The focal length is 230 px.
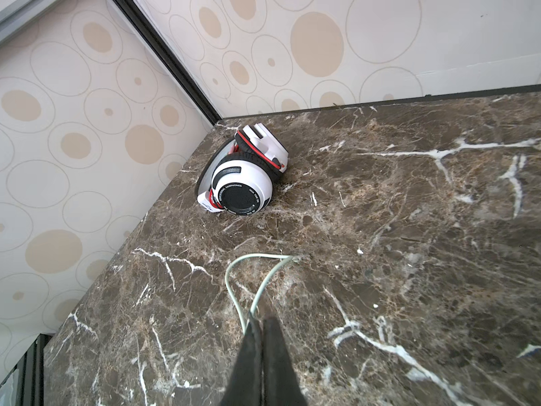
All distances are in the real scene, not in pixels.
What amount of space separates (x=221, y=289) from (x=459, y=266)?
284mm

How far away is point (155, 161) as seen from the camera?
0.677m

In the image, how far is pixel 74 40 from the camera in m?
0.506

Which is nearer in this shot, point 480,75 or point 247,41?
point 480,75

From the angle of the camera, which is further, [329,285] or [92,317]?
[92,317]

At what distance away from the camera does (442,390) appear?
0.585ft

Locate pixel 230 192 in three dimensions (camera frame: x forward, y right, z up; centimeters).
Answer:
(34.0, -6.1, 1.5)

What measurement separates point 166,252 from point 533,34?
617 millimetres

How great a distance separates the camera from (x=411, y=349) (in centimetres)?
20.0

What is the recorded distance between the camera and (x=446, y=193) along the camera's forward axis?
25.4 cm

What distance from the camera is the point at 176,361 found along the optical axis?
1.025ft

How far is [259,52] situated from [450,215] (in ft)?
1.466

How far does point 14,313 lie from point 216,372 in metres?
0.588

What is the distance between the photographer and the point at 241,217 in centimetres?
40.6

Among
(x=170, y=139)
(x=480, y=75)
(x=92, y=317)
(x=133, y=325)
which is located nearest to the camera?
(x=480, y=75)

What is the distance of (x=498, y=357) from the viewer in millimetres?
174

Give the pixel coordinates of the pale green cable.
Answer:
(236,277)

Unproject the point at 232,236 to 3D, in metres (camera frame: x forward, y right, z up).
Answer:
(0.391, -0.066, -0.053)
